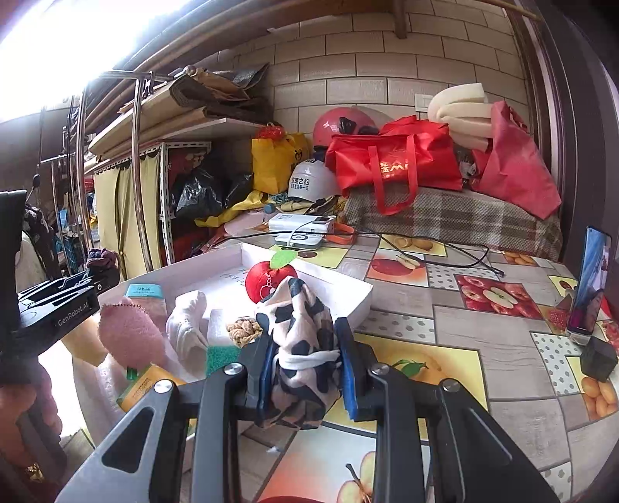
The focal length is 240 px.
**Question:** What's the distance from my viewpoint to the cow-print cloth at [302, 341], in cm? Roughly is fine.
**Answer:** 9

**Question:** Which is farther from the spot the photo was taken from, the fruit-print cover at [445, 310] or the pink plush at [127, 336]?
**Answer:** fruit-print cover

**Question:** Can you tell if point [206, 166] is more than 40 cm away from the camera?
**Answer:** Yes

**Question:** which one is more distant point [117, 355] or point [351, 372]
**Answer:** point [117, 355]

